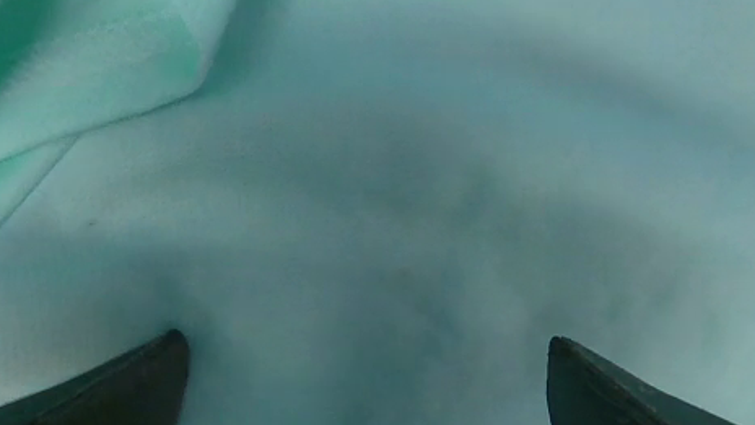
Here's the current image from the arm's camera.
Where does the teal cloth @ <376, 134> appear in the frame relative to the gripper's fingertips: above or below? above
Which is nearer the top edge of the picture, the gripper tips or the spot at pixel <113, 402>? the gripper tips
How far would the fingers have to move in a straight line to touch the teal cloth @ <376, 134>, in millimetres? approximately 49 millimetres
